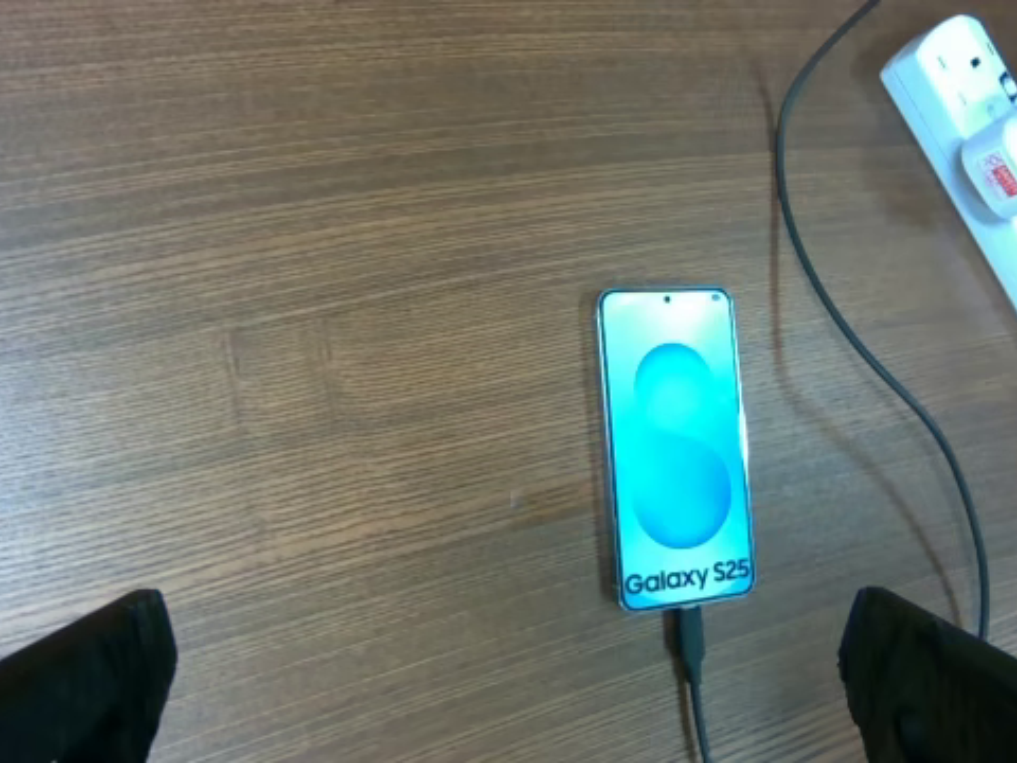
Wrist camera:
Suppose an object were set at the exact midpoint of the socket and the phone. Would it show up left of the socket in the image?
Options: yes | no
yes
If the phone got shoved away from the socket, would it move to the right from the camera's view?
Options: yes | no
no
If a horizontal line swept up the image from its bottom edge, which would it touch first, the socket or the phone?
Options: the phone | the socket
the phone
